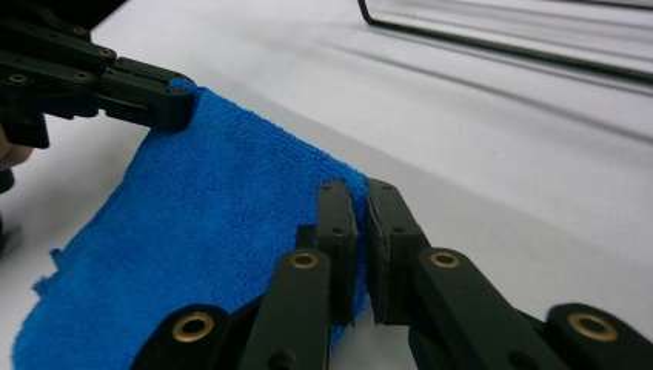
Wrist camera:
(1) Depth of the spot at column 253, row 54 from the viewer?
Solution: 25.1 centimetres
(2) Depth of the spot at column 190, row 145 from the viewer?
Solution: 17.6 centimetres
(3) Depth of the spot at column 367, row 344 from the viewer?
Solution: 12.2 centimetres
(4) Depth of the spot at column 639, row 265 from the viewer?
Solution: 10.6 centimetres
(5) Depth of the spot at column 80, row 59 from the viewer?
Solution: 17.0 centimetres
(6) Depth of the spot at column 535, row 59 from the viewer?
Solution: 16.0 centimetres
